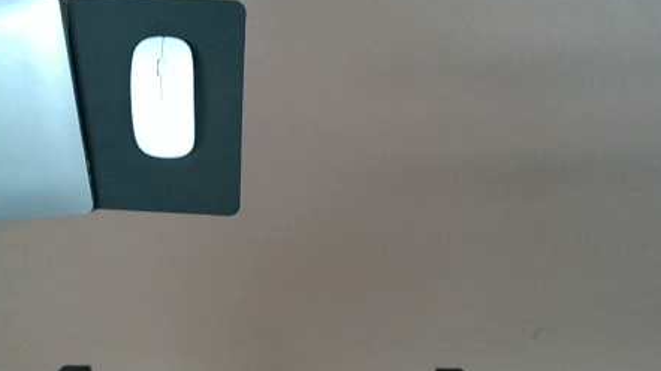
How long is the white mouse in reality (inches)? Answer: roughly 4.5 inches
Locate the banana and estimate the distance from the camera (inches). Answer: not visible
